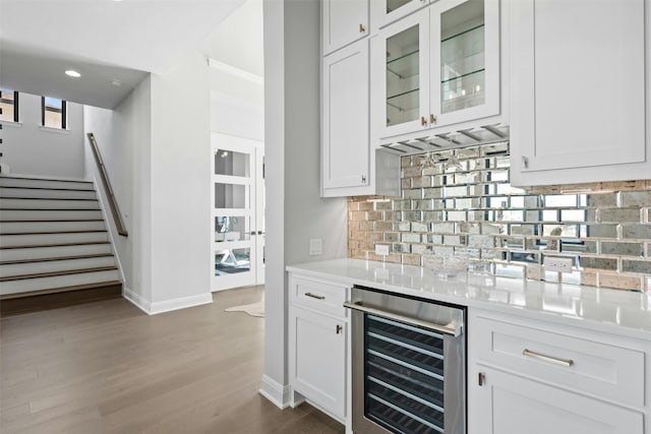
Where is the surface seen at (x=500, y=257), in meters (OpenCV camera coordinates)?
(0.97, 0.22, 1.86)

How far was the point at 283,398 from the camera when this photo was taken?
2.17 meters

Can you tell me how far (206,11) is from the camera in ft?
9.33

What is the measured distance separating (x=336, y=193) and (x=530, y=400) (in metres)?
1.51

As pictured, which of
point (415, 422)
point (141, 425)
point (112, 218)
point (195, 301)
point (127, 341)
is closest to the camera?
point (415, 422)

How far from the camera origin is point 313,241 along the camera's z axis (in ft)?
7.73

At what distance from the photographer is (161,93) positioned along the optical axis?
4.19 m

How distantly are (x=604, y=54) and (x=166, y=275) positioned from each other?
4.49m

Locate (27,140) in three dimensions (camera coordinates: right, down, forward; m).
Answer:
(-6.57, -1.69, 7.45)

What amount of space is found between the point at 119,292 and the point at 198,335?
8.19 feet

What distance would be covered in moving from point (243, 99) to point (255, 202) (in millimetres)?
1684

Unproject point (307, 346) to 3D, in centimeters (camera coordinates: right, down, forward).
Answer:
(-11, 79, 205)

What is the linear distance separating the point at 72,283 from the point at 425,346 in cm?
536

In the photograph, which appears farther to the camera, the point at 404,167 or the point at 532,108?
the point at 404,167

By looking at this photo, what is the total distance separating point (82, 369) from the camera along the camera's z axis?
272 cm

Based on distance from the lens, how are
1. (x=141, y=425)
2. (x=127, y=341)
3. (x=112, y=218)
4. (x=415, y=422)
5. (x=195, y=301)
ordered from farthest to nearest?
(x=112, y=218)
(x=195, y=301)
(x=127, y=341)
(x=141, y=425)
(x=415, y=422)

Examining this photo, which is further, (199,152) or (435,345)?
(199,152)

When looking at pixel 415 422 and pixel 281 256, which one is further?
pixel 281 256

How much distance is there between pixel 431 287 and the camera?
62.2 inches

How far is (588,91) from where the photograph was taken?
1311mm

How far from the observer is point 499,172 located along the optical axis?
1866 millimetres

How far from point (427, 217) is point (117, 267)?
514cm

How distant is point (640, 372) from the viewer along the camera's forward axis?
1010 mm
